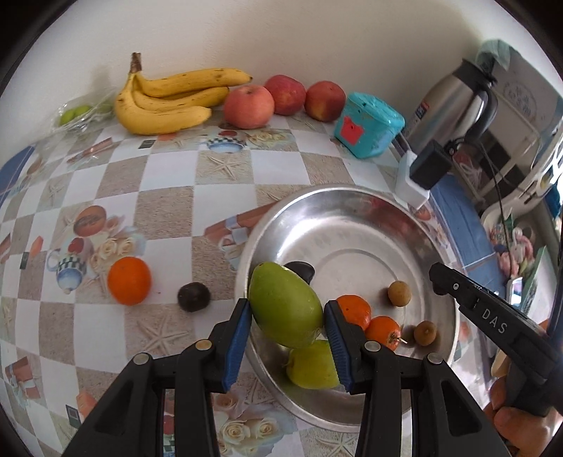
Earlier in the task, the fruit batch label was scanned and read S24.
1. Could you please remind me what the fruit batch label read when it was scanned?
The fruit batch label read S24.
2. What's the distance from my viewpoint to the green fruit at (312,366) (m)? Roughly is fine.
Along the camera's viewing axis, the green fruit at (312,366) is 0.13 m out.
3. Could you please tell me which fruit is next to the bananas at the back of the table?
The red apples or peaches
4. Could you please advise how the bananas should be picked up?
Gently, without squeezing them
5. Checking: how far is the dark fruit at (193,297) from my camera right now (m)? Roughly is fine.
From the lens, the dark fruit at (193,297) is about 0.15 m away.
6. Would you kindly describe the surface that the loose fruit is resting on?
It is a table covered with a checked cloth printed with starfish and cups.
